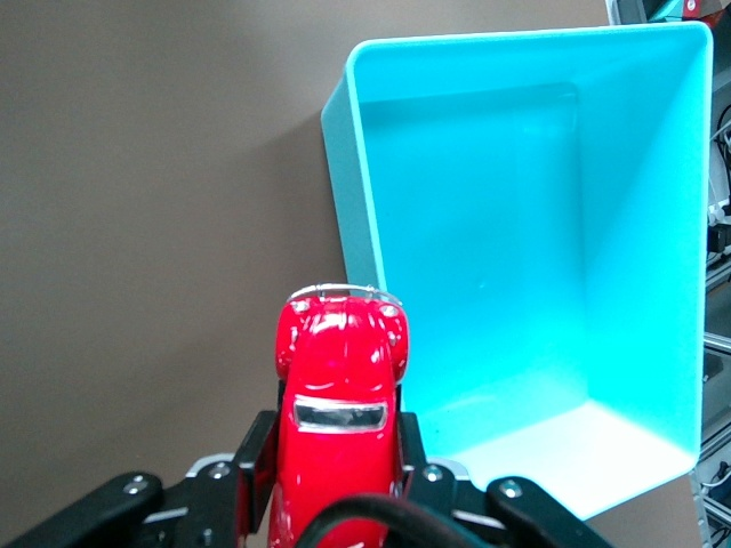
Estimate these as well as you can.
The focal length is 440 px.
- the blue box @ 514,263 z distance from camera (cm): 38.5
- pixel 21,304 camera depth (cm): 25.5
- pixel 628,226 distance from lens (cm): 36.1
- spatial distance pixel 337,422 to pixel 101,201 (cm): 21.4
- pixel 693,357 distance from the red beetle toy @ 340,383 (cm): 32.0
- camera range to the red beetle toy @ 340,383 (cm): 13.6
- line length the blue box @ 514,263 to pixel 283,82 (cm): 23.8
